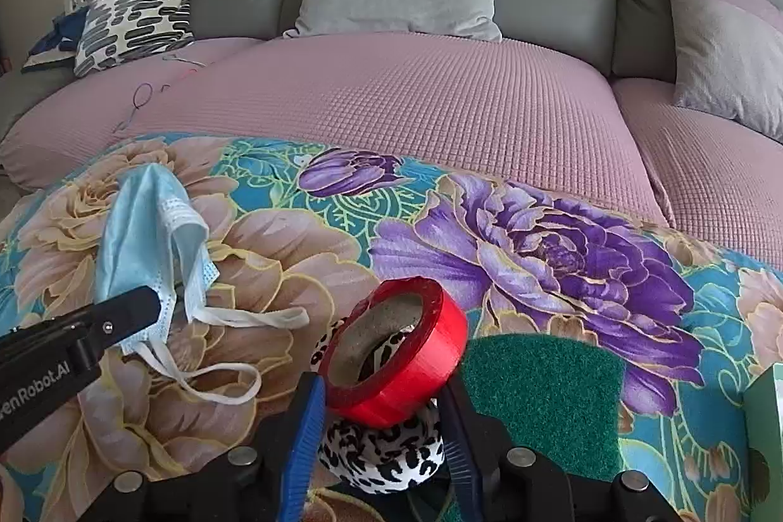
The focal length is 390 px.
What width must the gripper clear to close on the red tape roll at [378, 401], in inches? roughly 1.9in
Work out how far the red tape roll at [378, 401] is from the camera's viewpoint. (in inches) It's 4.1in away.
